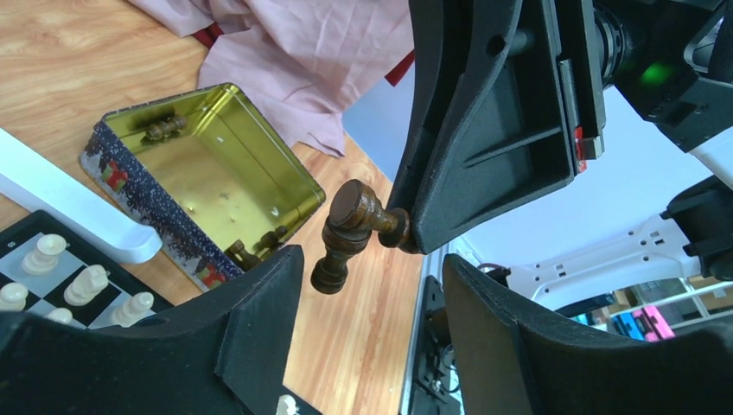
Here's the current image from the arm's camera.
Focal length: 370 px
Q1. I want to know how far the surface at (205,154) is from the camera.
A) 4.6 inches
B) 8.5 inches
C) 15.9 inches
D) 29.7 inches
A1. C) 15.9 inches

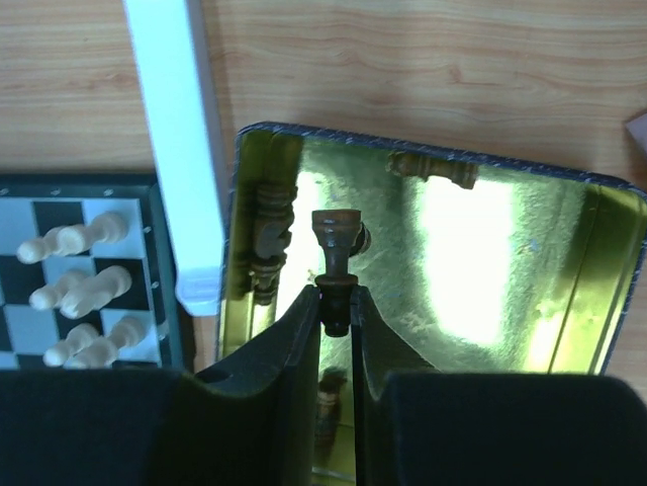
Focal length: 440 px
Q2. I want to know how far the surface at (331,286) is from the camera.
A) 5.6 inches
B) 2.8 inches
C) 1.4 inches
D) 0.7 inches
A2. A) 5.6 inches

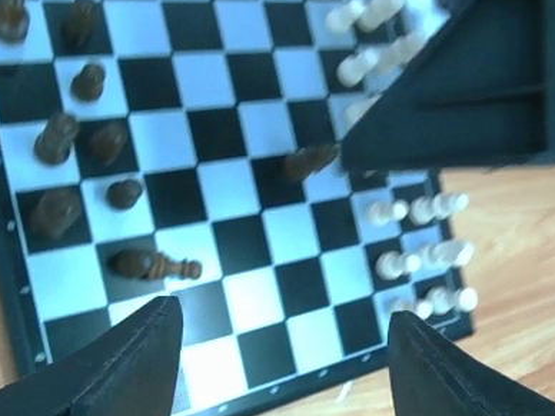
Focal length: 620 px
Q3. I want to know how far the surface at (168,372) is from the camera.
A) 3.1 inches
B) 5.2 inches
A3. B) 5.2 inches

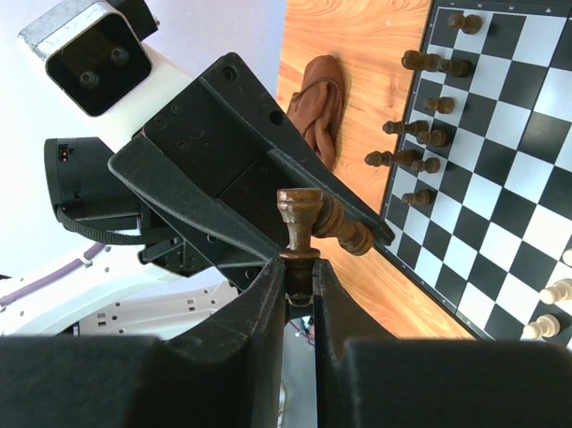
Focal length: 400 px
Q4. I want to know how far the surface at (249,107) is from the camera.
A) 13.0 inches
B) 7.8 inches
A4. B) 7.8 inches

